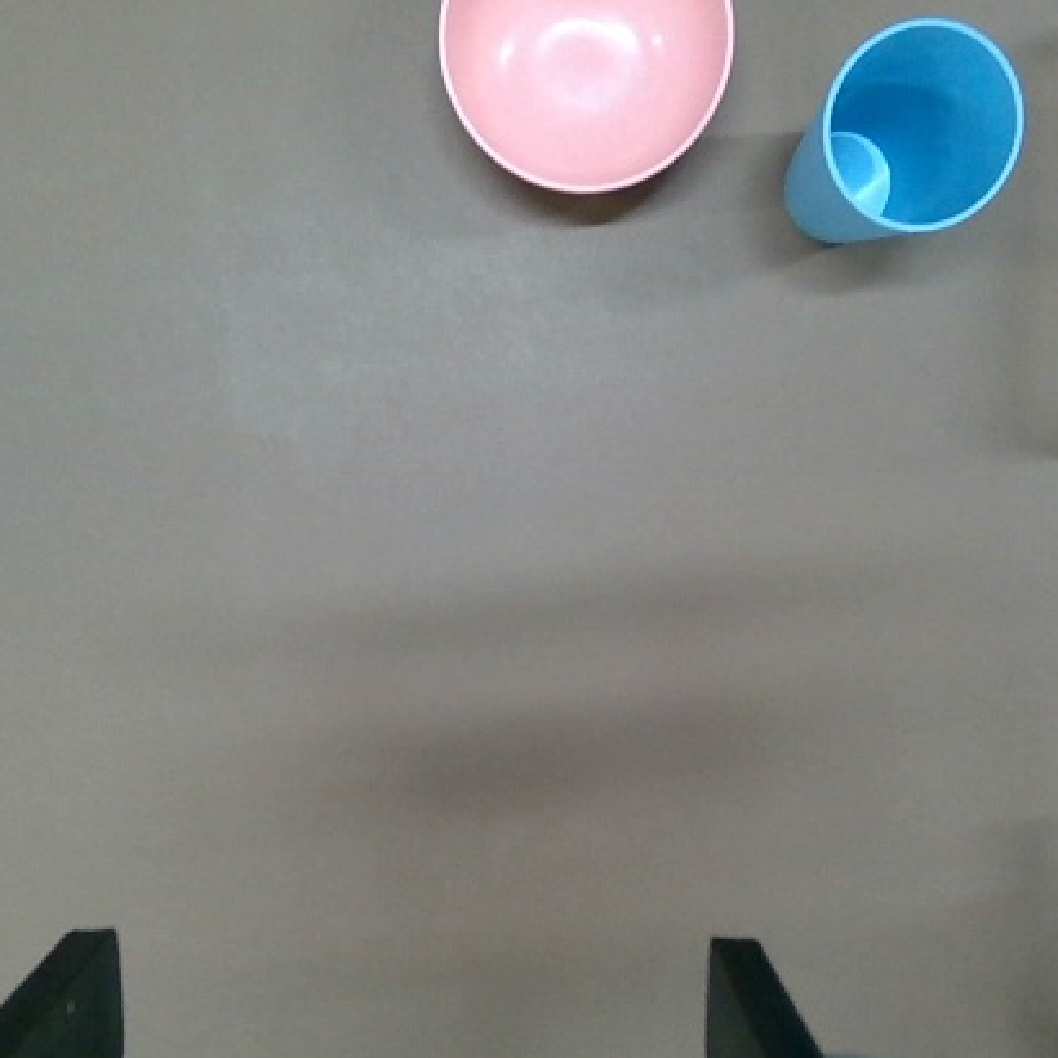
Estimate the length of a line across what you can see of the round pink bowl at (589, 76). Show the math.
Physical size ≈ 13.1 cm
Opposite edges: (445, 82), (726, 82)
Apparent size = 726 − 445 = 281 px
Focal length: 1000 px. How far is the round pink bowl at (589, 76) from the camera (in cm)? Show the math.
Distance = focal length × physical size ÷ apparent size = 1000 × 13.1 ÷ 281 = 46.6 cm
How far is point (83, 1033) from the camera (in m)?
0.136
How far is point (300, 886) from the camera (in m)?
0.579
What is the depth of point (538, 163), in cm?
49.1
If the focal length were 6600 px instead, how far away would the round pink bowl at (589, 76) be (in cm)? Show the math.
Distance = focal length × physical size ÷ apparent size = 6600 × 13.1 ÷ 281 = 307.7 cm
